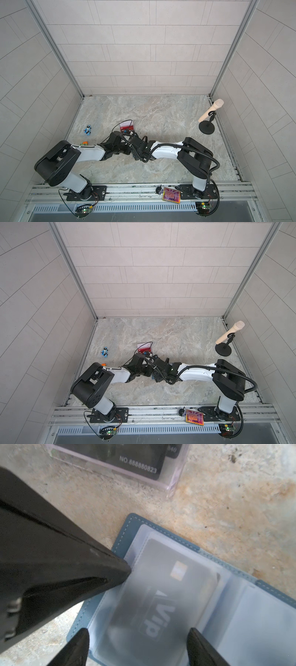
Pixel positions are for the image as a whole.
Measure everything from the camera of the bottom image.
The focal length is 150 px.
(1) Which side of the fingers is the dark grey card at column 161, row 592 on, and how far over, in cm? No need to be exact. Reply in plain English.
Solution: To line the gripper up with the dark grey card at column 161, row 592, it needs to move 2 centimeters to the right.
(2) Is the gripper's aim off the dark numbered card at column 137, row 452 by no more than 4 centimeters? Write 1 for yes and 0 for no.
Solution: 0
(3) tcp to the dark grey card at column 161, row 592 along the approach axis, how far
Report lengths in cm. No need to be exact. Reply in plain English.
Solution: Ignoring sideways offset, the dark grey card at column 161, row 592 is ahead of the fingertips along the gripper's pointing direction by 2 centimeters.
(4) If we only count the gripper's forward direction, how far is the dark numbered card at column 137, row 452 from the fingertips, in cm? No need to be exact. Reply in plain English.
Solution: For the fingertips to be even with the dark numbered card at column 137, row 452, the arm must advance 5 centimeters.
